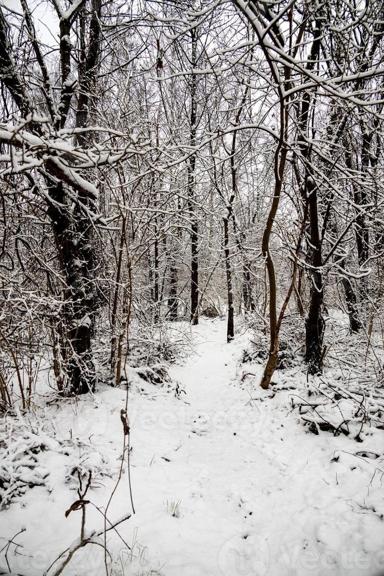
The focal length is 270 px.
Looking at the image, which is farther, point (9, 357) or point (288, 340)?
point (288, 340)

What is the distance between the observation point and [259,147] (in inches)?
256

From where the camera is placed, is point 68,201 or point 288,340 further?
point 288,340

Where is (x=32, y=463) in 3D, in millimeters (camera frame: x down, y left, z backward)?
(1822, 1663, -2830)

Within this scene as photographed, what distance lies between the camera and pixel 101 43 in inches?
187

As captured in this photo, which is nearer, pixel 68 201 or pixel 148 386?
pixel 68 201

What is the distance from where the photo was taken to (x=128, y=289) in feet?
14.8

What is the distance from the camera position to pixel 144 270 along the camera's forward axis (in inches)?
382

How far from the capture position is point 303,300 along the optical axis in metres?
7.42

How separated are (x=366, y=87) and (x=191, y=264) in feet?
29.7

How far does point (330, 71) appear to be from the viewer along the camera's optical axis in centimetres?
420

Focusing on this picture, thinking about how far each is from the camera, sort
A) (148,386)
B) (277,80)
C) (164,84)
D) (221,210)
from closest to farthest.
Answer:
(277,80) < (148,386) < (164,84) < (221,210)

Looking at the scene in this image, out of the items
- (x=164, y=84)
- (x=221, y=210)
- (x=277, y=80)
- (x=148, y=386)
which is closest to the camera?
(x=277, y=80)

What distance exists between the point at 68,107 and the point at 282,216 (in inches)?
233

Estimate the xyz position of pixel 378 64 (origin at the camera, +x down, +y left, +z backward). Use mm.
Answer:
(-2587, -2164, -3160)

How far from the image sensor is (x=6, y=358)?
3.57 metres

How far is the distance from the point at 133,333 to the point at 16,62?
481 cm

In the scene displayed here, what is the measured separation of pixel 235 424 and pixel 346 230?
3.64 m

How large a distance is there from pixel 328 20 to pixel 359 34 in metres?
2.13

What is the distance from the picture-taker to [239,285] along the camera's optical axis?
17.2 m

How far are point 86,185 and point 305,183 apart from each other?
3857mm

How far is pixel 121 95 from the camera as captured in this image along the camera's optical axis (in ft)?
16.3

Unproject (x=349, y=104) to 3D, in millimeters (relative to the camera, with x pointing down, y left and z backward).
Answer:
(-2216, -1903, -3299)
